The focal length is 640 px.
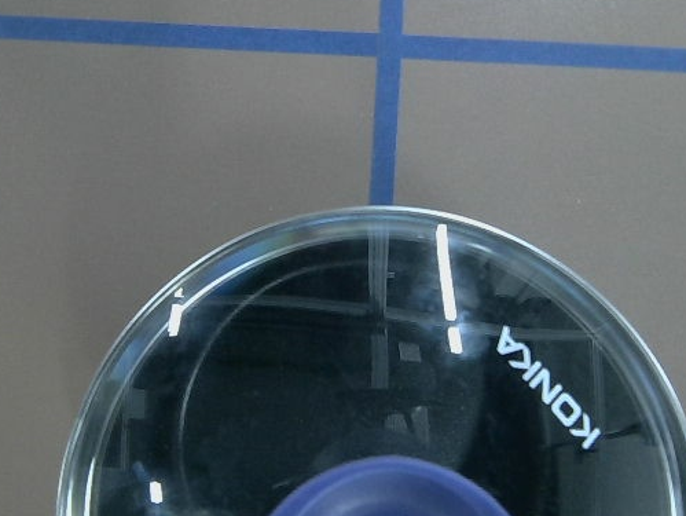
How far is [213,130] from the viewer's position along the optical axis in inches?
10.49

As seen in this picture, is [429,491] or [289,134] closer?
[429,491]

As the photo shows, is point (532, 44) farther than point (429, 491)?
Yes

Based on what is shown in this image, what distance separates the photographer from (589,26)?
26.7 cm

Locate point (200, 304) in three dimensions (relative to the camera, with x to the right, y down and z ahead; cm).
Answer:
(-5.0, 1.6, 22.2)

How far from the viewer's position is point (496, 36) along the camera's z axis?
267 mm

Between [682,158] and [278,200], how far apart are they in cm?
16.8

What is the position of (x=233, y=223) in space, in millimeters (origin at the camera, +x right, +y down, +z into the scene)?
(-46, -14, 266)

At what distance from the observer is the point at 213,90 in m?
0.267

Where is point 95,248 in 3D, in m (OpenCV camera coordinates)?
(-0.103, -0.004, 0.265)

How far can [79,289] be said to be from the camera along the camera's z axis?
26.5 centimetres

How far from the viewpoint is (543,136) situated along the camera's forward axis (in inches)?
10.48

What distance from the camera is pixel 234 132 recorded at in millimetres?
266

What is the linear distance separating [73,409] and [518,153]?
213 mm

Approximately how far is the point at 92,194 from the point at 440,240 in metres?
0.147

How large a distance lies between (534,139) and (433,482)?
168mm

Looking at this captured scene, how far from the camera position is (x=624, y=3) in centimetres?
26.7

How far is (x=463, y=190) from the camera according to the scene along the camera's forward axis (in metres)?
0.266

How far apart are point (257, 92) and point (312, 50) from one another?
29mm

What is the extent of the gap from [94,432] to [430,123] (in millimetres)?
174

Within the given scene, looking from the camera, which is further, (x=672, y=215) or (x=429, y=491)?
(x=672, y=215)
